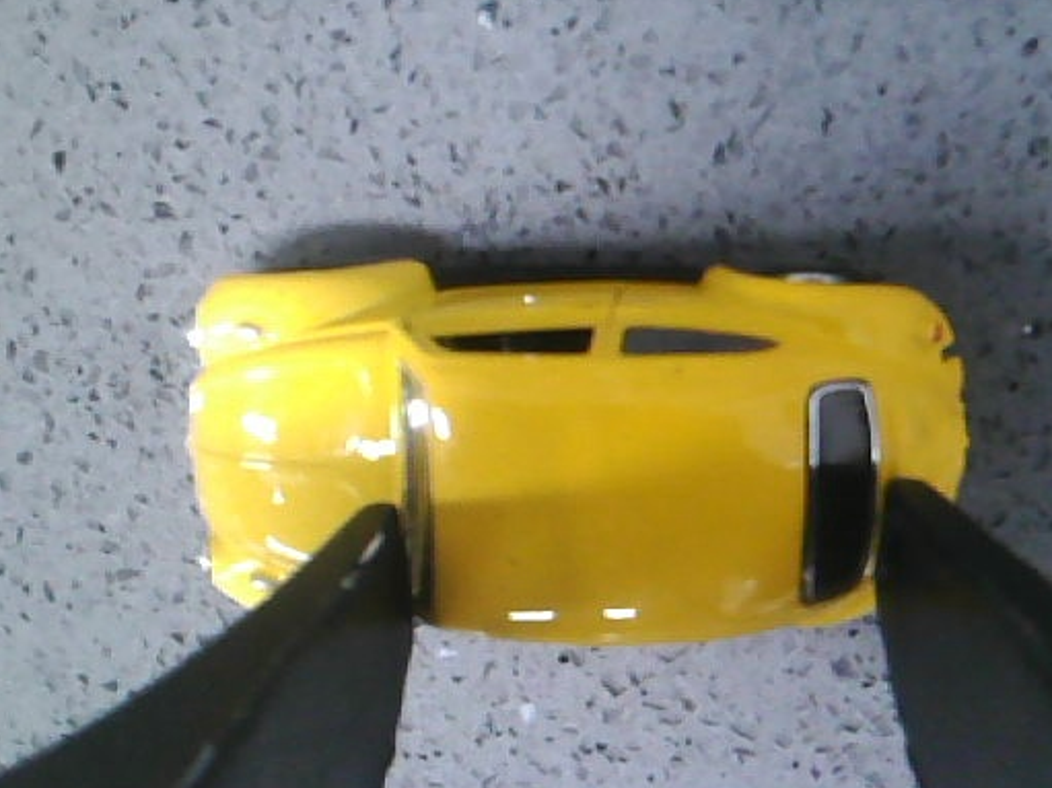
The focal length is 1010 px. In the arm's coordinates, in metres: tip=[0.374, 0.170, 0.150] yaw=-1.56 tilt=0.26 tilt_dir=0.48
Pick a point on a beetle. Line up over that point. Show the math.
Beetle: pixel (604, 443)
Going straight down, the gripper lands at: (661, 571)
Offset right in the picture ~ -0.006 m
Offset up in the picture ~ 0.016 m
Picture right, in the arm's axes = (cos(yaw), sin(yaw)) = (cos(-1.56), sin(-1.56)) = (0.011, -1.000)
Picture up, in the arm's axes = (-sin(yaw), cos(yaw)) = (1.000, 0.011)
Move = offset right * picture right + offset up * picture up = -0.006 * (0.011, -1.000) + 0.016 * (1.000, 0.011) = (0.016, 0.006) m
Goal = tip + move = (0.374, 0.170) + (0.016, 0.006) = (0.390, 0.176) m
Length of the move = sqrt(0.016**2 + 0.006**2) = 0.017 m
Lined up to begin with (within 0.02 m)? 0.017 < 0.02, so yes
